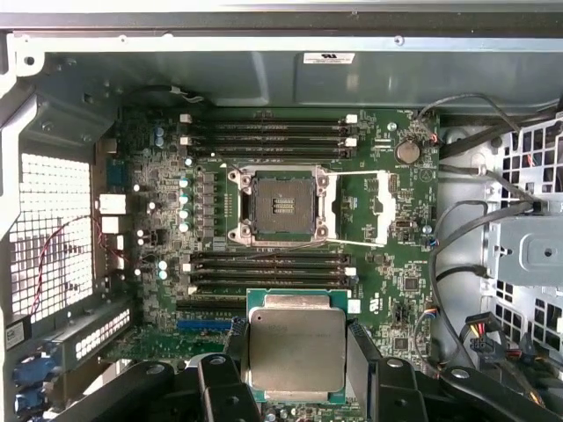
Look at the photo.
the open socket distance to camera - 324 mm
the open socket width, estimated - 87 mm
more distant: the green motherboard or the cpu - The green motherboard
